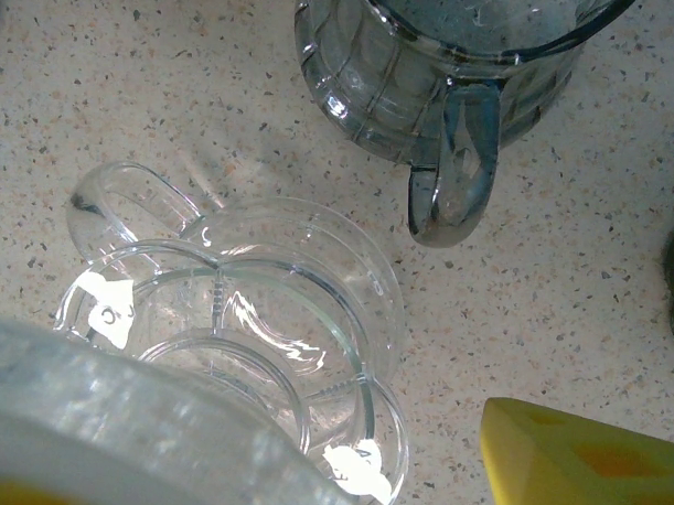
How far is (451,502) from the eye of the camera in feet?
0.695

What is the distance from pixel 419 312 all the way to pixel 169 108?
0.481 ft

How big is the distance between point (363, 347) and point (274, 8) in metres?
0.157

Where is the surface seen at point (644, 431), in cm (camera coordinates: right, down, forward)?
(14.7, 8.6, 20.4)

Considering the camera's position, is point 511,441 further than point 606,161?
No

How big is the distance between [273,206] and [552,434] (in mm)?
151

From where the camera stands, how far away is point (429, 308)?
0.657 feet

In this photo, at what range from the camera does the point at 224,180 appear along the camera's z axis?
197mm

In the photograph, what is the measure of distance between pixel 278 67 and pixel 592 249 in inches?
6.38

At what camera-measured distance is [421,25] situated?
185mm

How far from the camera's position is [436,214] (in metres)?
0.119

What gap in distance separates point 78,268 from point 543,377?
8.93 inches

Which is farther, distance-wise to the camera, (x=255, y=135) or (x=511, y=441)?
(x=255, y=135)

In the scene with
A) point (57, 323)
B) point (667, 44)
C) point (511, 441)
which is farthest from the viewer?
point (57, 323)

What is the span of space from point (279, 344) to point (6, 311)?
5.33 inches

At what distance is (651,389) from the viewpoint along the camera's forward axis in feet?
0.660

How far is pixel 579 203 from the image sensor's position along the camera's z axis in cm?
19.2

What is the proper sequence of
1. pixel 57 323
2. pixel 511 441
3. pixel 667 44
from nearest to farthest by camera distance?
1. pixel 511 441
2. pixel 667 44
3. pixel 57 323

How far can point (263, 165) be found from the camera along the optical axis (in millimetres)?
195

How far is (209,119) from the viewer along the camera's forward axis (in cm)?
19.3

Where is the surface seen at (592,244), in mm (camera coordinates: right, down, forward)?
(115, -4, 194)

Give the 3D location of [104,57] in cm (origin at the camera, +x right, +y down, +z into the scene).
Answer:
(-10.4, -8.7, 19.2)
